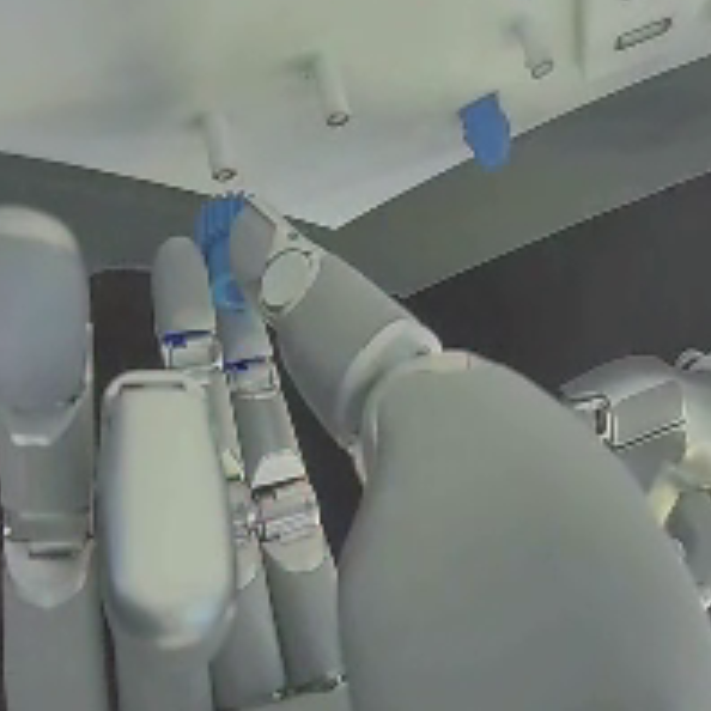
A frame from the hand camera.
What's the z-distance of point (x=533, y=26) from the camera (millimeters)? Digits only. 161
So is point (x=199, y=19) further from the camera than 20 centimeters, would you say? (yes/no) no
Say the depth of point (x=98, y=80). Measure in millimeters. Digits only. 119
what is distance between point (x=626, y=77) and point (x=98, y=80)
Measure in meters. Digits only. 0.24
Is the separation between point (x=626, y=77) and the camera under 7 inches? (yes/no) no
